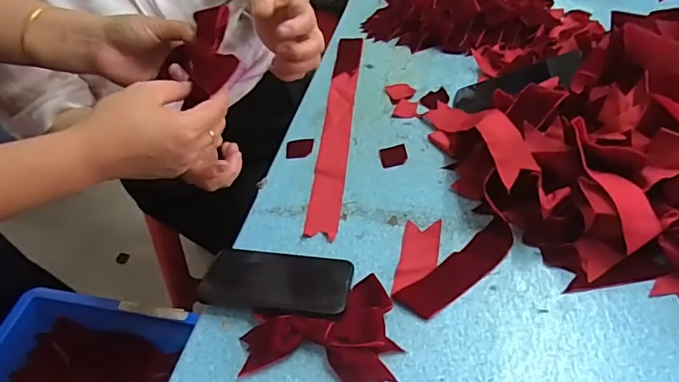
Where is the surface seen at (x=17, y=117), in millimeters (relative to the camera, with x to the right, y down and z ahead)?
(-395, -90, 619)

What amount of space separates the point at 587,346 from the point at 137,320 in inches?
21.91

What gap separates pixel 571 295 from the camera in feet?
1.581

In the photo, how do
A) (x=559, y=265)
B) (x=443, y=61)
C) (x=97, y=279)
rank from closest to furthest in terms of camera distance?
(x=559, y=265), (x=443, y=61), (x=97, y=279)

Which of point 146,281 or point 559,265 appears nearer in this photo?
point 559,265

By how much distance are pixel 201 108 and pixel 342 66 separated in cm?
39.3

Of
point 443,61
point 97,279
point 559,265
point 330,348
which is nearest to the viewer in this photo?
point 330,348

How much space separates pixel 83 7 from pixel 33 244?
101.7 cm

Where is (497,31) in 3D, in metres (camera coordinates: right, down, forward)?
(0.238, -0.241, 0.761)

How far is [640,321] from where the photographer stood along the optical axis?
466mm

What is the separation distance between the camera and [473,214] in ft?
1.844

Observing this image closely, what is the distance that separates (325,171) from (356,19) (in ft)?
1.161

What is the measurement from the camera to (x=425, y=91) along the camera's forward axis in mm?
713

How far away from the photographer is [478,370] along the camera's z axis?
446 millimetres

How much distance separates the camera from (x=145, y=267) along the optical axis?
141.8 centimetres

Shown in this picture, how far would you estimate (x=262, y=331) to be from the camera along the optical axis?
465mm

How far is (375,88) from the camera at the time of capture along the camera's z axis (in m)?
0.725

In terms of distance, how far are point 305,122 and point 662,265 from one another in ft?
1.454

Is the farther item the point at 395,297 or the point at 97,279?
the point at 97,279

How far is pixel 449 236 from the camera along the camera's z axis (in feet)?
1.784

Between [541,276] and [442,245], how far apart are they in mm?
101

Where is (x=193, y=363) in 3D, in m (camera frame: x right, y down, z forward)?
(-0.136, 0.160, 0.467)

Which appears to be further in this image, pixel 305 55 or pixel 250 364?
pixel 305 55
